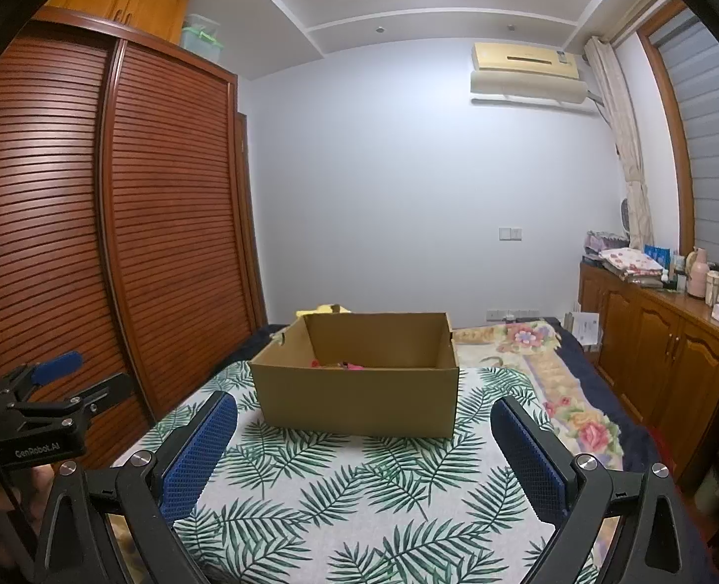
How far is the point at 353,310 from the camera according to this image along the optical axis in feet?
7.984

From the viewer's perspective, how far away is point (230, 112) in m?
1.210

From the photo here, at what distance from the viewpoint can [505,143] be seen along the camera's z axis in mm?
1827

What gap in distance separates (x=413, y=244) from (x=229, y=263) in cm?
134.9

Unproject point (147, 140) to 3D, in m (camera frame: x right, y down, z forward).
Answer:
(-0.732, -0.535, 0.765)

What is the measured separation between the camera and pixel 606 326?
4.859ft

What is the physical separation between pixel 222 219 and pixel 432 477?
4.204ft

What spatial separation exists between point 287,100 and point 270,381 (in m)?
2.446

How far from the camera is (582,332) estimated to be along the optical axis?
1677 mm

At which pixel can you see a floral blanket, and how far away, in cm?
(560, 375), 94.2 cm

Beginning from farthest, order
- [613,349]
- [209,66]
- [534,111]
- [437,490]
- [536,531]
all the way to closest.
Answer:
[534,111] > [613,349] > [209,66] > [437,490] > [536,531]

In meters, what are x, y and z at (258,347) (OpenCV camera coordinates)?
(-0.462, 0.249, 1.324)

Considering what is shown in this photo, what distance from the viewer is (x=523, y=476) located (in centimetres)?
7.8

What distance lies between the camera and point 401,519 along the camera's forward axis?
0.899ft

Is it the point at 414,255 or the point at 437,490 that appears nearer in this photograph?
the point at 437,490

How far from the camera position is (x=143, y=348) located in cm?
79.3

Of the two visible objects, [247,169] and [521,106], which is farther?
[247,169]

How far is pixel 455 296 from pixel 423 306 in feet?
0.848
